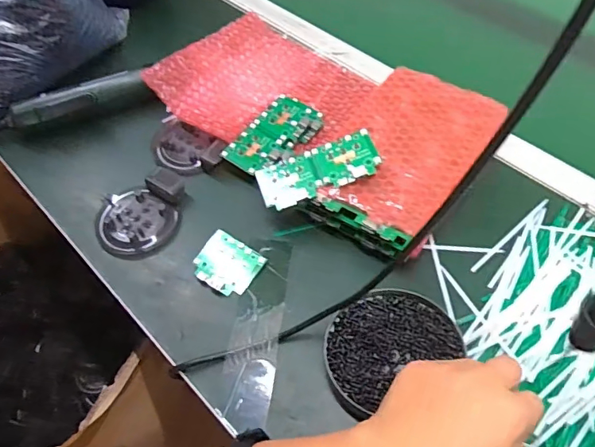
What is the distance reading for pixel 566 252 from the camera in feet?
1.50

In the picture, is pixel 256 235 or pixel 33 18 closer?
pixel 256 235

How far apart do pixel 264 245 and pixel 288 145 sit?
130mm

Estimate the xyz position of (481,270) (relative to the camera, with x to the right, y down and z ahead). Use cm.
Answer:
(17.1, 4.5, 45.8)

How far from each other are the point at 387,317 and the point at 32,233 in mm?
899

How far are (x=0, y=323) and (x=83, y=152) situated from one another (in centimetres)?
62.3

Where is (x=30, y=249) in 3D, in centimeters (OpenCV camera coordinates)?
(-58.8, 5.8, 103.8)

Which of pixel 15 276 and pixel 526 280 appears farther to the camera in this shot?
pixel 15 276

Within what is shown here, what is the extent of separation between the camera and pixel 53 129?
564 millimetres

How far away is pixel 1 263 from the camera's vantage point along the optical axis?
39.21 inches

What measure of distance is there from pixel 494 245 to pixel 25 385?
0.92 m

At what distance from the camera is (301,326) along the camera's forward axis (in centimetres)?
42.6

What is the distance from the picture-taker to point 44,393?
3.120 ft

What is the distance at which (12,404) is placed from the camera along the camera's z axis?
0.91 metres

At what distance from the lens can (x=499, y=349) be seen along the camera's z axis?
40.7 cm

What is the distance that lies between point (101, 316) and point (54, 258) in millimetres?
171

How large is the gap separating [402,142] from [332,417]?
274 millimetres

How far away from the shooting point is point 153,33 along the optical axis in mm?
772

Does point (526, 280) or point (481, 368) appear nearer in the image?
point (481, 368)

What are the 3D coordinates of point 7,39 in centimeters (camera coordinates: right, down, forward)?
(-33.7, -21.2, 56.9)

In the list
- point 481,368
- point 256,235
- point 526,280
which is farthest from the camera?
point 256,235

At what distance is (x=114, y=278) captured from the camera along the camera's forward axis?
18.56 inches

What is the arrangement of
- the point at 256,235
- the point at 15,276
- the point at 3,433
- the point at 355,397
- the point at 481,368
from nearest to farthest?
the point at 481,368 → the point at 355,397 → the point at 256,235 → the point at 3,433 → the point at 15,276
